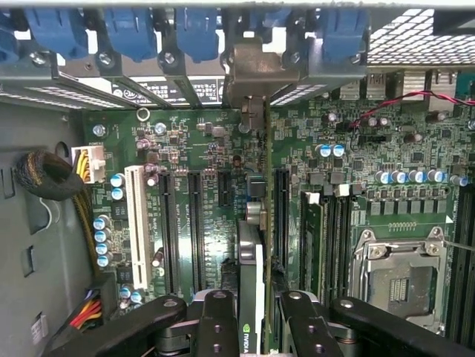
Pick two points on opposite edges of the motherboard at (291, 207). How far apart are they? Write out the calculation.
Actual size ~ 27.4 cm
Endpoints: (93, 193), (456, 219)
Apparent size = sqrt((456 - 93)**2 + (219 - 193)**2) = 364 px
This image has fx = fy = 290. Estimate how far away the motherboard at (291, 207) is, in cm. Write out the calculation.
Depth = focal length * actual size / apparent size = 290 * 27.4 / 364 = 21.8 cm
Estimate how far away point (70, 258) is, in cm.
19.0
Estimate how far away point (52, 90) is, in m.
0.112
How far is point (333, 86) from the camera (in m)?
0.115
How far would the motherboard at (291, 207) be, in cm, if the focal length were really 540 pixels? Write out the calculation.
Depth = focal length * actual size / apparent size = 540 * 27.4 / 364 = 40.6 cm
